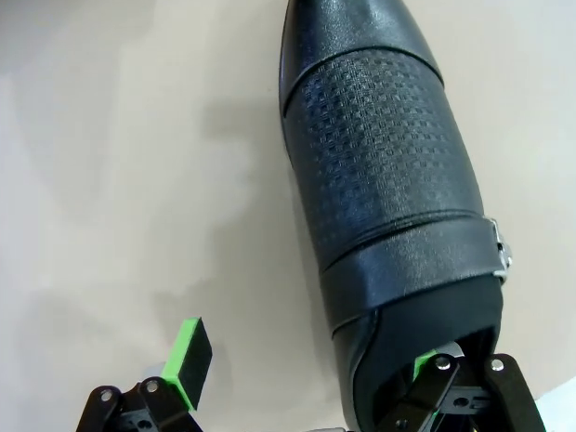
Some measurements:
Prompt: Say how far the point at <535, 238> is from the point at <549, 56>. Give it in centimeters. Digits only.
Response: 14.2

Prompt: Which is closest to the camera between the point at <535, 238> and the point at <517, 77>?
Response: point at <517, 77>

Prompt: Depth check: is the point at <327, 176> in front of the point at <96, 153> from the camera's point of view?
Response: yep

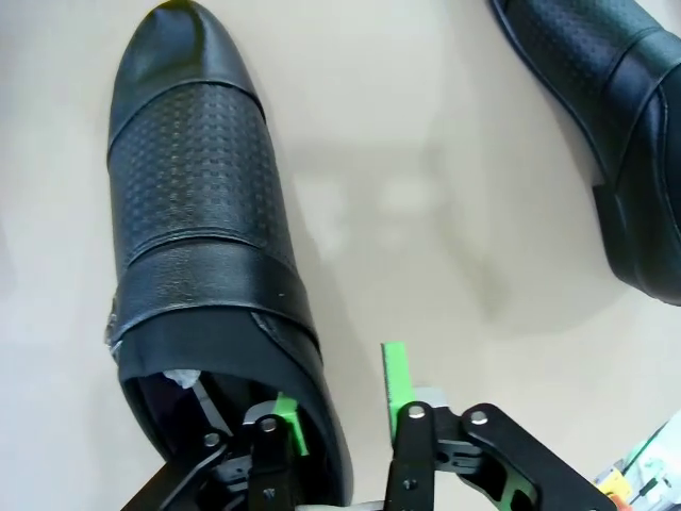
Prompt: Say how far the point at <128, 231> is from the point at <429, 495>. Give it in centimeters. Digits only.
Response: 12.8

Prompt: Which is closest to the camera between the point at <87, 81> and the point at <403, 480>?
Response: point at <403, 480>

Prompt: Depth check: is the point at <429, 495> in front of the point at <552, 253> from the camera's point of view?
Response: yep

